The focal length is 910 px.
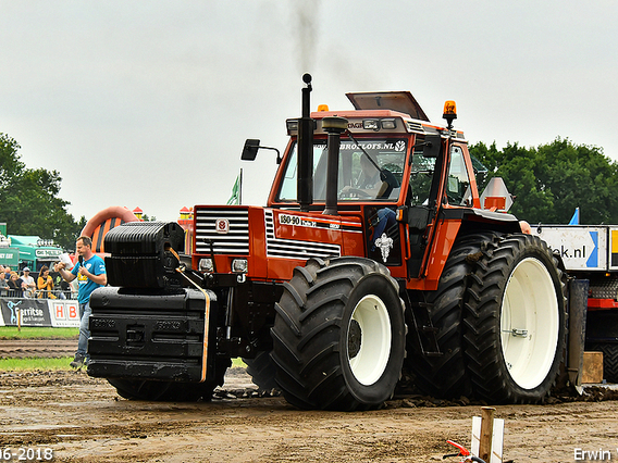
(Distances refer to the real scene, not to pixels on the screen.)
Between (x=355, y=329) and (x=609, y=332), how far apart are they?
5.81 m

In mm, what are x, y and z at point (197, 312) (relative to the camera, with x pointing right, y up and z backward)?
(-942, -685, -7704)

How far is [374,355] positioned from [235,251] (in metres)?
1.62

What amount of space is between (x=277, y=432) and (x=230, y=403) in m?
2.38

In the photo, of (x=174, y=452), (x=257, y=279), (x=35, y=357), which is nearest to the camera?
(x=174, y=452)

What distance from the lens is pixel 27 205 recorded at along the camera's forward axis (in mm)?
76113

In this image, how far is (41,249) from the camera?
4459 centimetres

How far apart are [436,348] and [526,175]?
5820 centimetres

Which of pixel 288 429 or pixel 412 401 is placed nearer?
pixel 288 429

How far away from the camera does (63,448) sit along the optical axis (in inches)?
232

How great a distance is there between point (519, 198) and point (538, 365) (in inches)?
2190

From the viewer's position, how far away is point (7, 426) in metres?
6.85

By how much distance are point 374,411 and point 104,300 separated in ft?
8.53

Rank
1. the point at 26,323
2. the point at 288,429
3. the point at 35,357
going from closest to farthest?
1. the point at 288,429
2. the point at 35,357
3. the point at 26,323

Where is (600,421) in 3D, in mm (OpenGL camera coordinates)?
(2658, -1734, -8308)

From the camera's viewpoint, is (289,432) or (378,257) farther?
(378,257)

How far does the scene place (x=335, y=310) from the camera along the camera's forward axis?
25.1ft

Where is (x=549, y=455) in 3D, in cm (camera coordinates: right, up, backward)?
(166, -155, -627)

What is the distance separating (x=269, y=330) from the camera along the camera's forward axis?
8.49m

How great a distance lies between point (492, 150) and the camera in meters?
69.6

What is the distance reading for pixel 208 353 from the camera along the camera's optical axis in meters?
7.79

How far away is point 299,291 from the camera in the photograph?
7.75 m

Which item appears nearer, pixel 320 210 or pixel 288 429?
pixel 288 429
